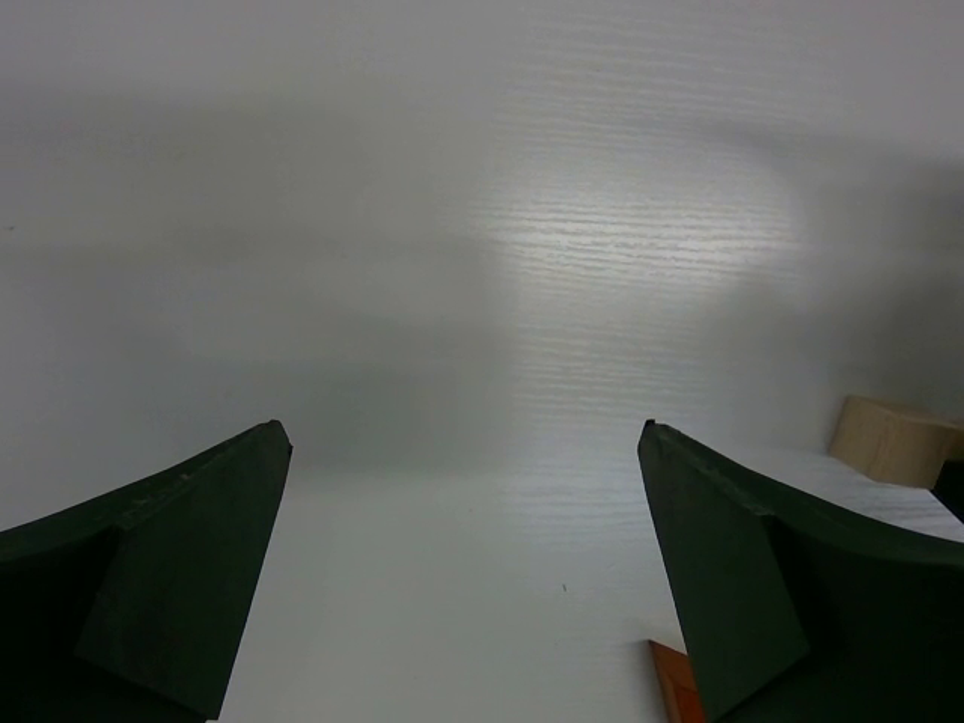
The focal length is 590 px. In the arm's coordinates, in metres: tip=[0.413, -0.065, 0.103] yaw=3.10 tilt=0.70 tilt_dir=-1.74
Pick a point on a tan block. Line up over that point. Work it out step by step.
Tan block: at (896, 442)
Spot straight below the gripper: (444, 367)
Offset right in the image ~ 0.182 m
Offset up in the image ~ -0.030 m
Image right, in the arm's axes = (cos(yaw), sin(yaw)) = (cos(3.10), sin(3.10)) = (-0.999, 0.042)
Image up, in the arm's axes = (-sin(yaw), cos(yaw)) = (-0.042, -0.999)
Move = offset right * image right + offset up * image up = 0.182 * (-0.999, 0.042) + (-0.030) * (-0.042, -0.999) = (-0.181, 0.038) m
Goal = tip + move = (0.413, -0.065) + (-0.181, 0.038) = (0.232, -0.027) m
Length of the move = sqrt((-0.181)**2 + 0.038**2) = 0.185 m
Lined up to begin with (within 0.02 m)? 0.185 >= 0.02, so no
